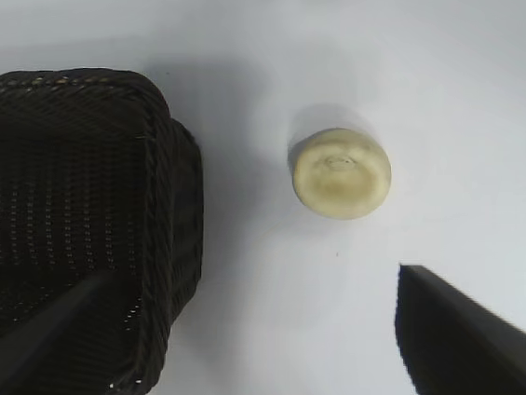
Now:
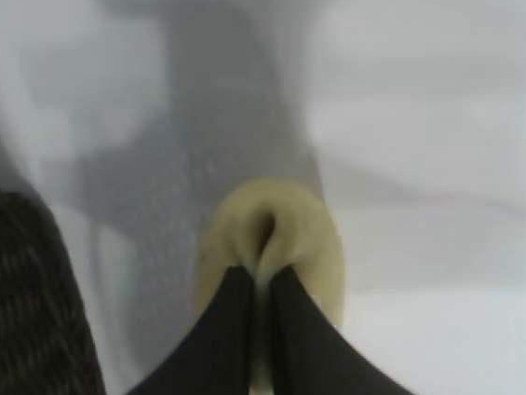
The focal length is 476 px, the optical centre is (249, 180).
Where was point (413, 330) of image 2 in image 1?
[407, 224]
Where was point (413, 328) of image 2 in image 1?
[407, 223]
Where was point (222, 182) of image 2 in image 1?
[314, 135]
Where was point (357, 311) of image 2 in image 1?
[378, 212]
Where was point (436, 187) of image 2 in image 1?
[428, 148]
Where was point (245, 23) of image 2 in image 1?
[344, 56]
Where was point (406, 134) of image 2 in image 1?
[417, 120]
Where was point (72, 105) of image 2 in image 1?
[234, 85]
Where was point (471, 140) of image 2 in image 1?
[448, 126]
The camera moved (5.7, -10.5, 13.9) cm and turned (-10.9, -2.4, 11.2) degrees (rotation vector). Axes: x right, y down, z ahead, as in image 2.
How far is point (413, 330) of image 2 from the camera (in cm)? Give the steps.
Same point in image 1: (407, 224)
Lens distortion: small
With the camera's turn undone = (407, 224) rotated by (10.9, 2.4, -11.2) degrees = (427, 99)
Disparity in y = 99 − 330 = -231 px
Pixels from centre = 99 − 180 = -81 px
Depth = (focal length × move down − pixels from centre × move ahead) / disparity = (476 × (-10.5) − (-81) × 13.9) / (-231) = (-4998 − (-1125.9)) / (-231) = -3872.1 / (-231) = 16.8 cm
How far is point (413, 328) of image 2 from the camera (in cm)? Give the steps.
Same point in image 1: (407, 223)
Lens distortion: small
With the camera's turn undone = (407, 223) rotated by (10.9, 2.4, -11.2) degrees = (427, 98)
Disparity in y = 98 − 328 = -230 px
Pixels from centre = 98 − 180 = -82 px
Depth = (focal length × move down − pixels from centre × move ahead) / disparity = (476 × (-10.5) − (-82) × 13.9) / (-230) = (-4998 − (-1139.8)) / (-230) = -3858.2 / (-230) = 16.8 cm
